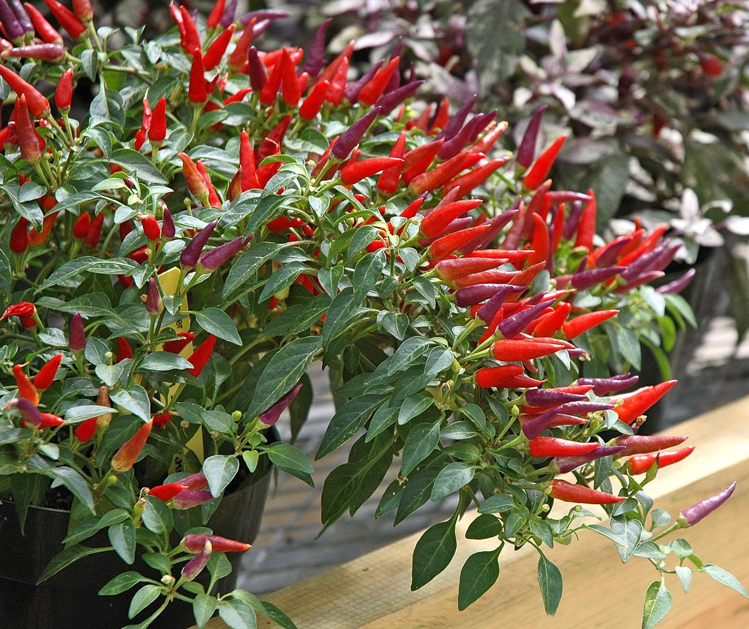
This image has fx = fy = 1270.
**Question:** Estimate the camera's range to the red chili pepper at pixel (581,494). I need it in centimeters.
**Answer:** roughly 64.3cm

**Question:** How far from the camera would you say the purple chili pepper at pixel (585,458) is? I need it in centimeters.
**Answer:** roughly 64.0cm

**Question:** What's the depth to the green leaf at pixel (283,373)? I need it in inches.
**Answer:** roughly 25.4in

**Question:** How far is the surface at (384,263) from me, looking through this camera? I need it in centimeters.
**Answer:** roughly 63.1cm

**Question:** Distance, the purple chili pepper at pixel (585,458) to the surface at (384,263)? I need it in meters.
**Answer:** roughly 0.141m

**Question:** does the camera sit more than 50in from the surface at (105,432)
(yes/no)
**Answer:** no

